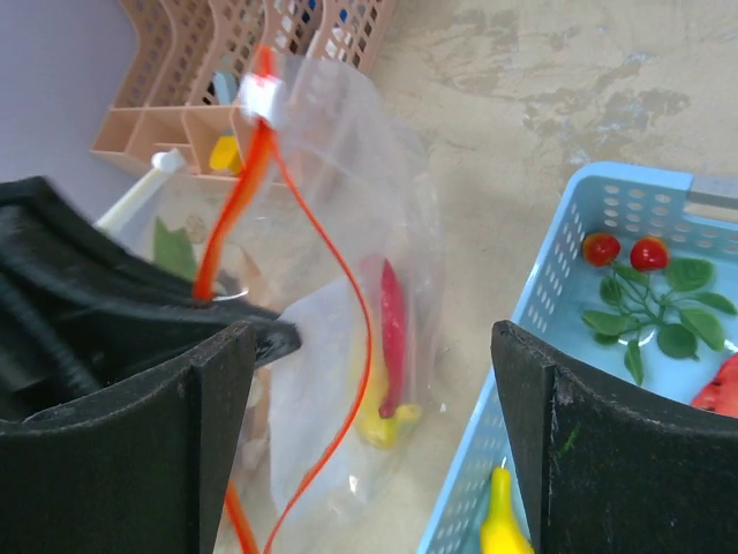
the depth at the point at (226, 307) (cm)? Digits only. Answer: 19.3
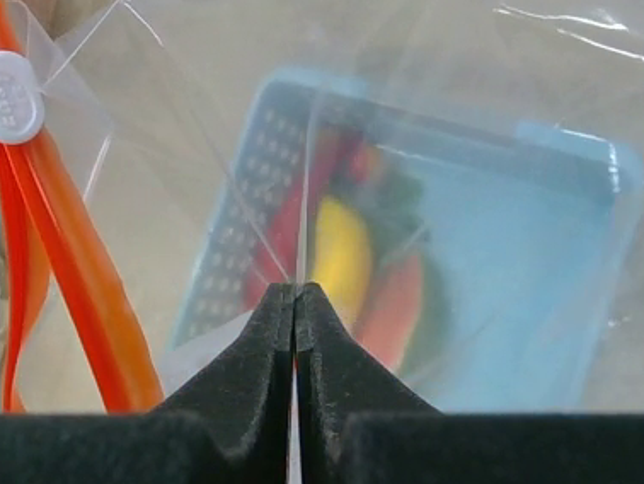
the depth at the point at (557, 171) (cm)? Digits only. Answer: 36.0
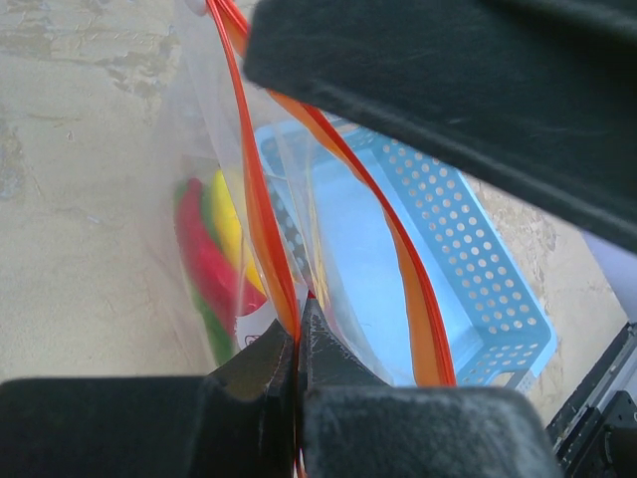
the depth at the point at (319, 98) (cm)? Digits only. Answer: 6.2
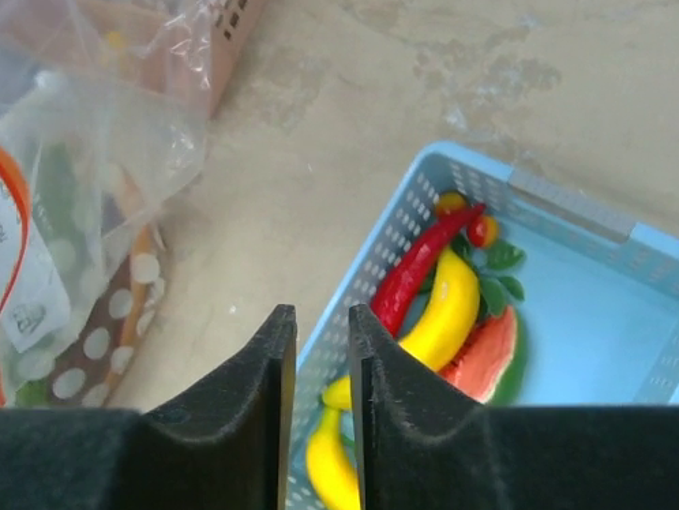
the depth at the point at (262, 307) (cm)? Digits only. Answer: 49.4
